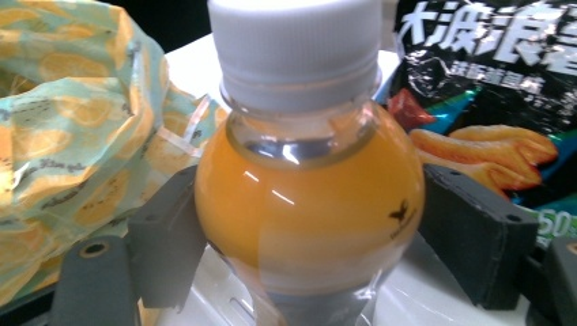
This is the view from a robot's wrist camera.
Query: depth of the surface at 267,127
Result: ~6.7 centimeters
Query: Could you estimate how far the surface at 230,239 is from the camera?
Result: ~7.2 centimeters
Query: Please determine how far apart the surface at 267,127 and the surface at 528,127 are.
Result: ~11.9 centimeters
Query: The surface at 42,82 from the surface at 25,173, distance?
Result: ~16.2 centimeters
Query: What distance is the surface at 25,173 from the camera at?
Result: ~14.2 centimeters
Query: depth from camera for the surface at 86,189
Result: ~17.4 centimeters
